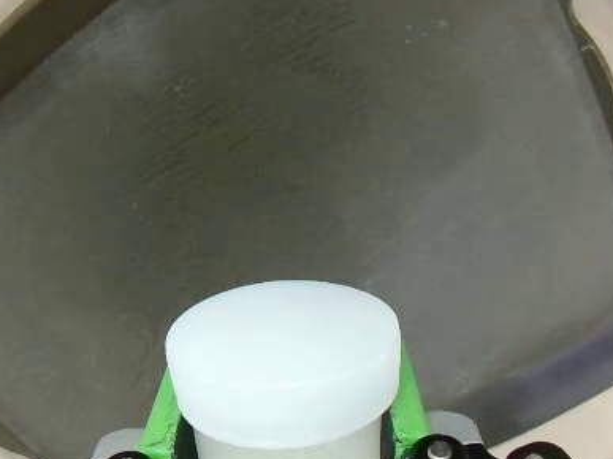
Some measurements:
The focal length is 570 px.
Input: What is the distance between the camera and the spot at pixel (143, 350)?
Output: about 26.8cm
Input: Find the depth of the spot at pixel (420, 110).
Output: about 21.6cm
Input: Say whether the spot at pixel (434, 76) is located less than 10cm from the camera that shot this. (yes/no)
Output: no
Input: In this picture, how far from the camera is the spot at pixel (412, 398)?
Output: about 12.4cm
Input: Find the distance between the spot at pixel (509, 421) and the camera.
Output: about 27.9cm
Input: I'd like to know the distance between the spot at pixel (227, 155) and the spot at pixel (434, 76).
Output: about 8.6cm
